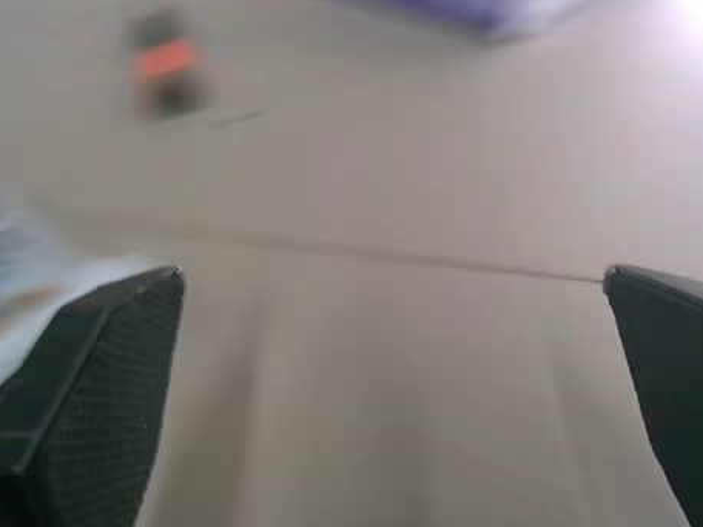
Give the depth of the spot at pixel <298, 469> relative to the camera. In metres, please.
Approximately 0.128 metres.
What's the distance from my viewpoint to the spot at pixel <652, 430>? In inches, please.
Close to 3.4 inches.
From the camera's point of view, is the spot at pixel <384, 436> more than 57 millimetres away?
Yes
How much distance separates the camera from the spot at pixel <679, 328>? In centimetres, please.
Looks like 8.1 centimetres.
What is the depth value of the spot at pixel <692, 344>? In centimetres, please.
It's roughly 7.8 centimetres from the lens.
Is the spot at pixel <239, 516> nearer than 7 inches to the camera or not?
Yes
